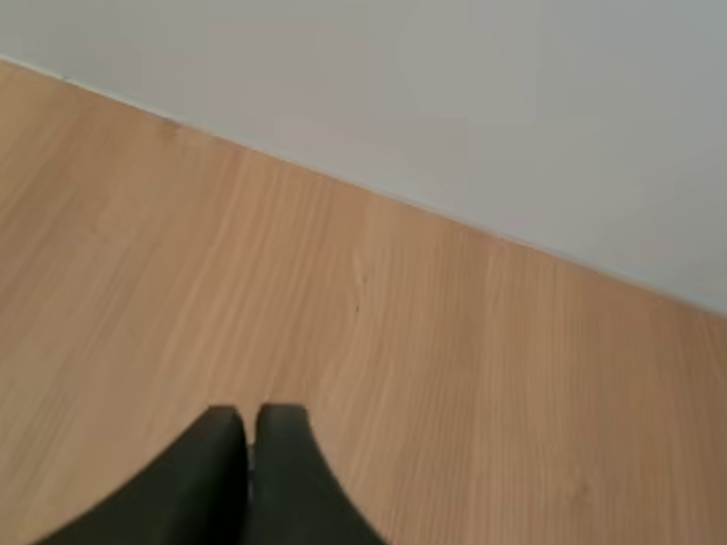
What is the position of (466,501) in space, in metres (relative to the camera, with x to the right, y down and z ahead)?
(0.049, 0.109, 0.384)

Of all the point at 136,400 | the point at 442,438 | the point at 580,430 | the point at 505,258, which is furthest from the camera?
the point at 505,258

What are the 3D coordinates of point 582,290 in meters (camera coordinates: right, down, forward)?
(0.138, 0.011, 0.502)

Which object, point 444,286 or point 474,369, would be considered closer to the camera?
point 474,369

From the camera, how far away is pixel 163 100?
47.3cm

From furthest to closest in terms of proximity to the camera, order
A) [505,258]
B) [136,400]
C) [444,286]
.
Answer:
[505,258], [444,286], [136,400]

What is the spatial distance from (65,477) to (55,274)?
107 millimetres

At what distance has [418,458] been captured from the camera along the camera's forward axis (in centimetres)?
38.9

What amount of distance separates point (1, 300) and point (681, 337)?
39.8 cm

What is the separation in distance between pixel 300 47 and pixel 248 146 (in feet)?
0.27

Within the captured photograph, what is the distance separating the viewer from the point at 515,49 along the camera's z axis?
409mm

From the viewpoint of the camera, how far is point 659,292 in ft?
1.72

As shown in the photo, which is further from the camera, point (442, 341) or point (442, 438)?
point (442, 341)

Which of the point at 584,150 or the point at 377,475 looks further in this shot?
the point at 584,150

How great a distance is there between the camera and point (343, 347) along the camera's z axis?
417mm

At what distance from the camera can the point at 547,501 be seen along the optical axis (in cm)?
39.8

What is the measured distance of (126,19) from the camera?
1.427ft

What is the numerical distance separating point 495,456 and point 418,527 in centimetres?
6.1

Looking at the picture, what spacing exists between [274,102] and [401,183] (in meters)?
0.09

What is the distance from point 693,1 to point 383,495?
0.28m

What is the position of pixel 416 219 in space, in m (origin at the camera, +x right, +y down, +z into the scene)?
(0.033, -0.033, 0.494)

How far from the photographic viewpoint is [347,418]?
1.281ft

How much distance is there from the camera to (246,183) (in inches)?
18.41
